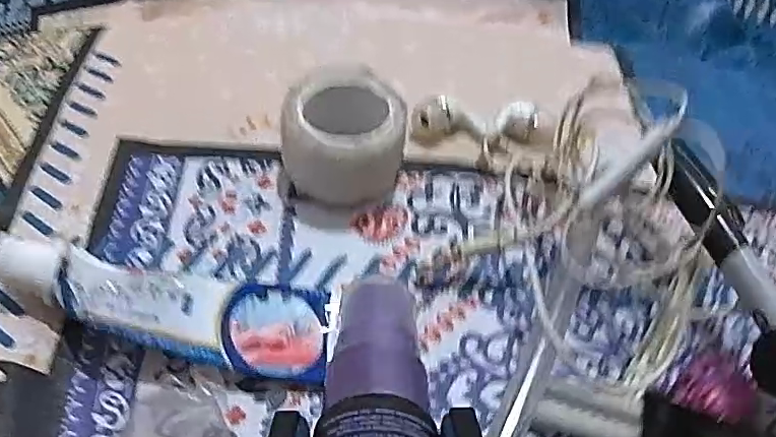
(1) Measuring in pixels up from the bottom edge of the photo, is the tape roll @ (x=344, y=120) at a greater height than the toothpaste tube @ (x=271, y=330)?
Solution: yes
(2) If this photo were printed and then turned round through a full circle, which side would the toothpaste tube be on, right or left?
Solution: left
